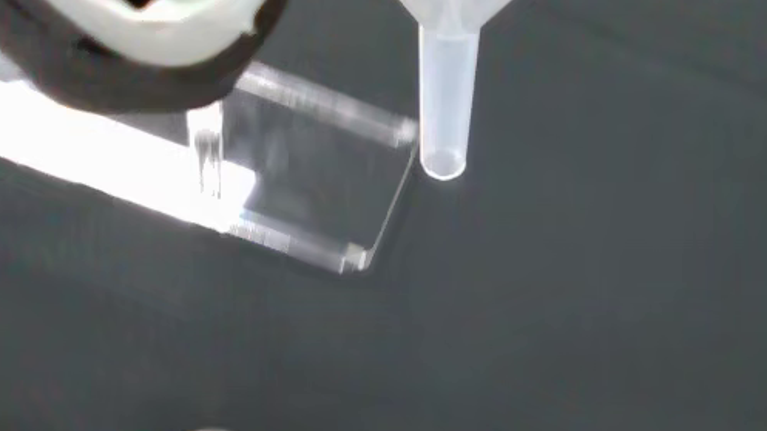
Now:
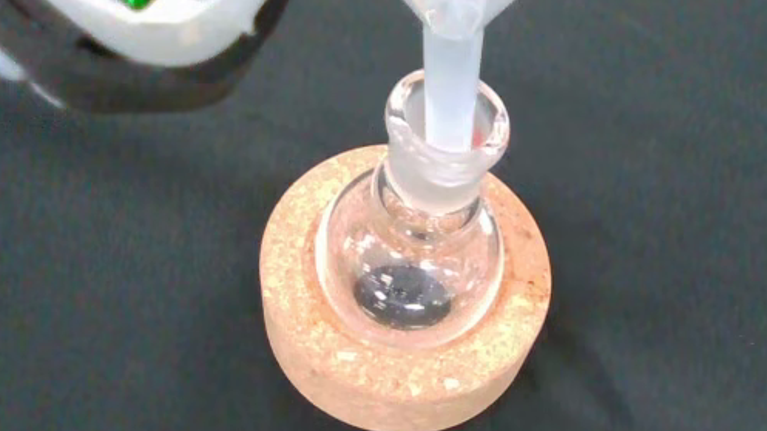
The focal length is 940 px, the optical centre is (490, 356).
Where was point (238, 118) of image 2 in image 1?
[90, 409]
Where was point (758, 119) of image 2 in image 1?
[507, 390]
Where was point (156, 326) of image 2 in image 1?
out of view
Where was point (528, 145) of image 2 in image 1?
[323, 420]
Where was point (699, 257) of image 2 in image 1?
out of view
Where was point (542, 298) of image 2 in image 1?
out of view
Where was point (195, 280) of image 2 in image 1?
out of view
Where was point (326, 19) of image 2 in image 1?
[167, 322]
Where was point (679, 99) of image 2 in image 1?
[446, 376]
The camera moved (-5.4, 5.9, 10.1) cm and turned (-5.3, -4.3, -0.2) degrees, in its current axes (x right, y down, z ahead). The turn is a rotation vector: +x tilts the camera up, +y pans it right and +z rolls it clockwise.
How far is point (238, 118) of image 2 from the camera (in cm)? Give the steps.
Same point in image 1: (90, 409)
Lens distortion: small
Without the rotation = (90, 409) rotated by (5.3, 4.3, 0.2) degrees = (171, 320)
Disparity in y = 320 - 118 = 202 px
Pixels from centre = 320 - 356 = -36 px
Depth = (focal length * move down - pixels from centre * move ahead) / disparity = (940 * 5.9 - (-36) * 10.1) / 202 = (5546 - (-363.6)) / 202 = 5909.6 / 202 = 29.3 cm
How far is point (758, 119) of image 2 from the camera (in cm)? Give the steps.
Same point in image 1: (507, 390)
Lens distortion: small
Without the rotation = (507, 390) rotated by (5.3, 4.3, 0.2) degrees = (578, 303)
Disparity in y = 303 - 119 = 184 px
Pixels from centre = 303 - 356 = -53 px
Depth = (focal length * move down - pixels from centre * move ahead) / disparity = (940 * 5.9 - (-53) * 10.1) / 184 = (5546 - (-535.3)) / 184 = 6081.3 / 184 = 33.1 cm
